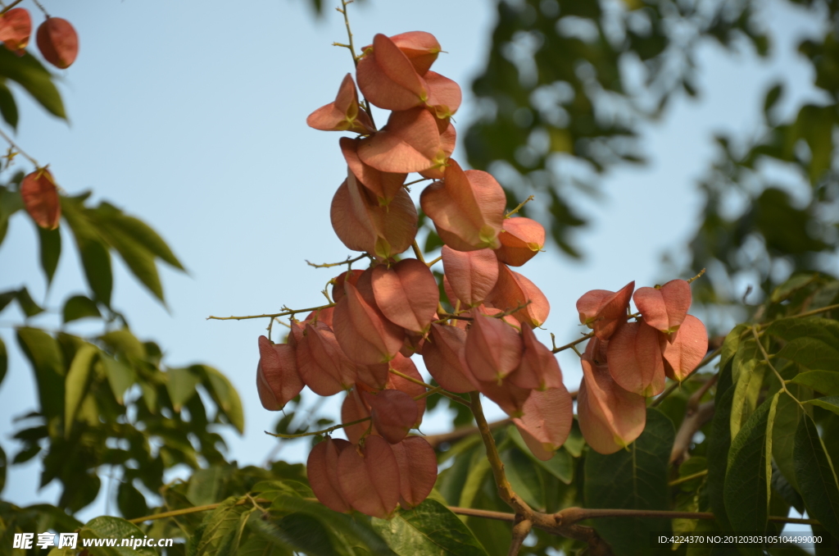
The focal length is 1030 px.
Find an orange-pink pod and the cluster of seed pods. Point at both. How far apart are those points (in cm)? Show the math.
Orange-pink pod: at (465, 208), depth ~ 44.3 cm
Cluster of seed pods: at (411, 298), depth ~ 43.7 cm
Offset in the image plane ~ 4.5 cm
Depth offset = 44.3 - 43.7 = 0.6 cm
Total distance = sqrt(offset in the image plane**2 + depth offset**2) = sqrt(4.5**2 + 0.6**2) = 4.5 cm
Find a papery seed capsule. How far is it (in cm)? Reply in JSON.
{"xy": [370, 478], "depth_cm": 46.9}
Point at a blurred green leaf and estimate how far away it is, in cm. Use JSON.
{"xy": [750, 471], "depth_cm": 50.6}
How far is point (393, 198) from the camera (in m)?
0.44
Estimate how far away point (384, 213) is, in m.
0.44
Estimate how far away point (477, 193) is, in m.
0.45
